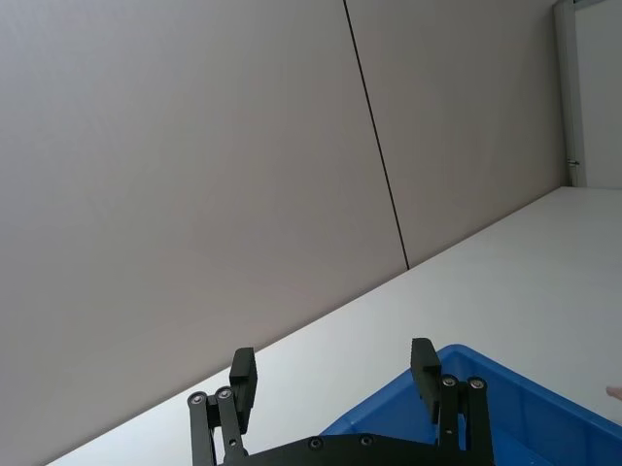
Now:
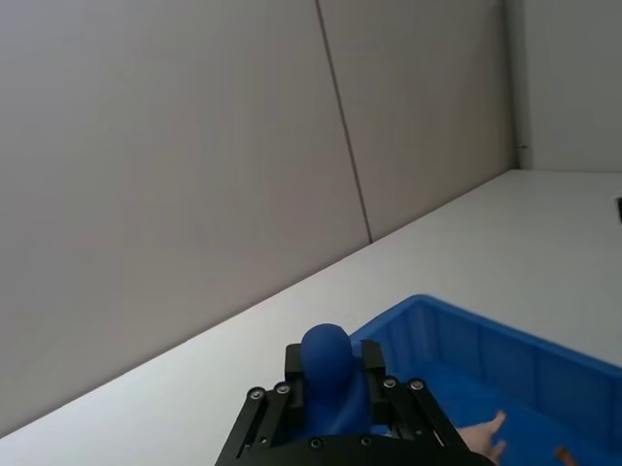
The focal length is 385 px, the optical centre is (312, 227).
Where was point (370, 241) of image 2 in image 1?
[407, 267]
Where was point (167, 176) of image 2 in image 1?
[202, 210]
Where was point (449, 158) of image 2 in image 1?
[492, 178]
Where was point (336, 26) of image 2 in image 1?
[371, 50]
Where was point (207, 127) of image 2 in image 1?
[241, 160]
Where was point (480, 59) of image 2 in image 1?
[526, 73]
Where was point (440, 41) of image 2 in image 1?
[482, 57]
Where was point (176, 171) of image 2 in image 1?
[210, 204]
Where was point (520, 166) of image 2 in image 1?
[572, 183]
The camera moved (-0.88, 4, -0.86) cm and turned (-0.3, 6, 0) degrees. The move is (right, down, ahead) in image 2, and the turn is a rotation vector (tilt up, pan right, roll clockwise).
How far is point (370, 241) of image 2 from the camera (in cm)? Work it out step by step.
In image 1: (407, 267)
Lens distortion: small
With the camera's turn undone = (407, 267) rotated by (0.3, -6, 0) degrees = (365, 264)
Parallax in y = 264 - 241 = 23 px
Pixels from centre = 264 - 227 = 37 px
Depth = (focal length * move down - pixels from centre * move ahead) / parallax = (385 * 4 - 37 * (-0.86)) / 23 = (1540 - (-31.82)) / 23 = 1571.82 / 23 = 68.3 cm
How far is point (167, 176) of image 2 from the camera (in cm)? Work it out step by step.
In image 1: (202, 210)
Lens distortion: small
With the camera's turn undone = (202, 210) rotated by (0.3, -6, 0) degrees = (157, 207)
Parallax in y = 207 - 176 = 31 px
Pixels from centre = 207 - 227 = -20 px
Depth = (focal length * move down - pixels from centre * move ahead) / parallax = (385 * 4 - (-20) * (-0.86)) / 31 = (1540 - 17.2) / 31 = 1522.8 / 31 = 49.1 cm
